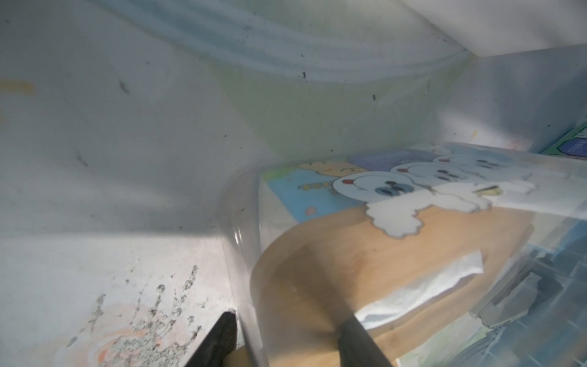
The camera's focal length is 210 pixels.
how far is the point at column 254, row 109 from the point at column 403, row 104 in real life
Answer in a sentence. Between the point at column 403, row 104 and the point at column 254, row 109, the distance is 105 millimetres.
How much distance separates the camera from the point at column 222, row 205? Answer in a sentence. The picture puts the point at column 222, row 205 at a depth of 115 millimetres.
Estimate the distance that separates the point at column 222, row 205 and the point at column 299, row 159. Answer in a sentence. In the real scene, the point at column 222, row 205 and the point at column 299, row 159 are separated by 52 millimetres, point to point.
